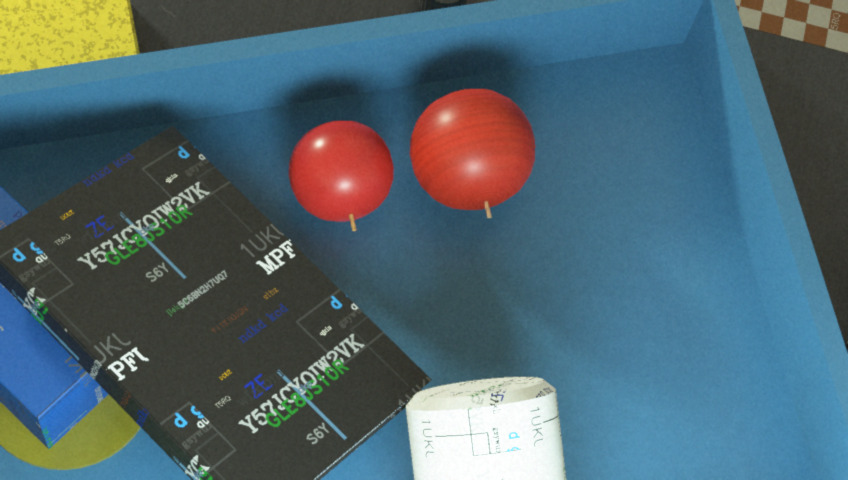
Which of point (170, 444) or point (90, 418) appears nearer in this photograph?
point (170, 444)

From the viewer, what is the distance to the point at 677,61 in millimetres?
1207

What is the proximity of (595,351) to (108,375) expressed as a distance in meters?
0.309

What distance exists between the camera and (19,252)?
3.320ft

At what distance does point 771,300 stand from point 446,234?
20.7cm

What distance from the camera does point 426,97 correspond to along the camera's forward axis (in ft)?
3.871

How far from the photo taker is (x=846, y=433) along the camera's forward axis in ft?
3.436

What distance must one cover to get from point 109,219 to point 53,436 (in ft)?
0.427

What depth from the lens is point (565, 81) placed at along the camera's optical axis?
119.4cm

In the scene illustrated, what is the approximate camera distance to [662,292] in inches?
45.02

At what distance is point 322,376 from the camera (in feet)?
3.402

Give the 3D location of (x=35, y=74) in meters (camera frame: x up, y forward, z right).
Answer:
(0.098, 1.081, -0.231)

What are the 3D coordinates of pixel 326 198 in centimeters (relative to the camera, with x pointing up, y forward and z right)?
(2.5, 109.4, -5.9)

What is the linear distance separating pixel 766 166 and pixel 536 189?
0.149 meters

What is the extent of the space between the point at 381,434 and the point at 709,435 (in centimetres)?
20.1

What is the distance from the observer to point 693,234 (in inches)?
45.69

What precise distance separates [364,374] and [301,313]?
5.2 cm

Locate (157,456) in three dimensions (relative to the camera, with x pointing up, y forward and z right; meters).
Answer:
(-0.128, 1.073, -0.157)

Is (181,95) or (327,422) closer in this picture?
(327,422)

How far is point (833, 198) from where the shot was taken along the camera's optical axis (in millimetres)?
1183
